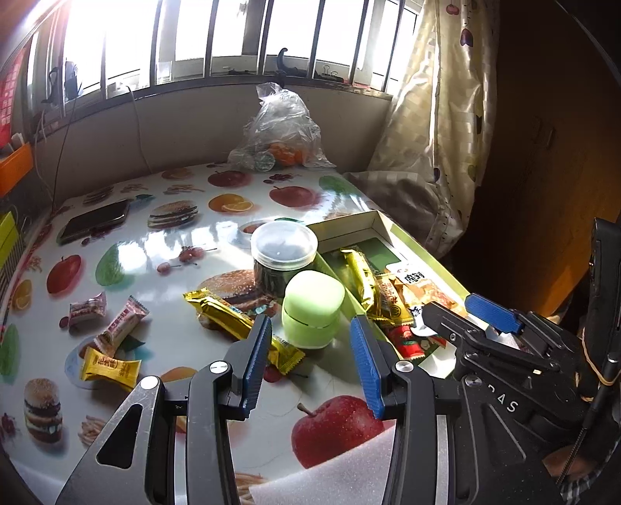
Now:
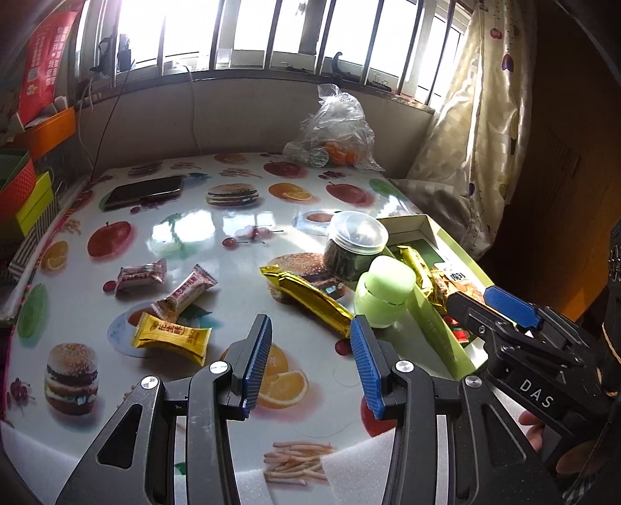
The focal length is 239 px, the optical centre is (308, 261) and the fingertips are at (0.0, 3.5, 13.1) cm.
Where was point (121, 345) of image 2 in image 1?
[75, 378]
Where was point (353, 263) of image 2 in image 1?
[281, 278]
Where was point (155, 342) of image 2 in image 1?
[96, 376]
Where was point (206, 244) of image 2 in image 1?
[143, 272]
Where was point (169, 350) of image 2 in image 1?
[109, 382]
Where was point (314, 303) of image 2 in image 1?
[237, 329]
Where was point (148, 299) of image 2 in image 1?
[93, 333]
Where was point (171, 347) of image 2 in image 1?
[108, 380]
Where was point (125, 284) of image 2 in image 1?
[74, 319]
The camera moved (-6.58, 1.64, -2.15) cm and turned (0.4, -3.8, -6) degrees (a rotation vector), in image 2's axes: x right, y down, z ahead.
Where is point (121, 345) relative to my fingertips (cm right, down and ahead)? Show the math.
In image 1: (75, 378)
Lens distortion: too large to triangulate
Depth ≈ 17.4 cm
Right of the camera ≈ -18.8 cm
Down from the camera ≈ 8.5 cm
From the fingertips = (right, down, depth) − fingertips = (-18.8, 8.5, 17.4) − (0.0, 3.5, 13.1) = (-18.8, 5.0, 4.3) cm
Between the fingers? no
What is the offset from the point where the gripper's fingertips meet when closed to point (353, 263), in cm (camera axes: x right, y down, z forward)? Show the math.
In image 1: (281, 278)
Lens distortion: small
With the camera's turn undone = (281, 278) rotated by (-0.4, 3.8, 6) degrees = (295, 278)
Parallax in x = 295 − 353 = -58 px
Pixels from centre = 295 − 308 = -13 px
Depth = (focal length × move right − pixels from centre × move ahead) / parallax = (239 × (-6.58) − (-13) × (-2.15)) / (-58) = (-1572.62 − 27.95) / (-58) = -1600.57 / (-58) = 27.6 cm
Right of the camera = (x − centre x) × depth / focal length = (353 − 308) × 27.6 / 239 = 5.2 cm
Down from the camera = (y − centre y) × depth / focal length = (263 − 261) × 27.6 / 239 = 0.2 cm
From the fingertips = (right, down, depth) − fingertips = (5.2, 0.2, 27.6) − (0.0, 3.5, 13.1) = (5.2, -3.3, 14.5) cm
Between the fingers? no
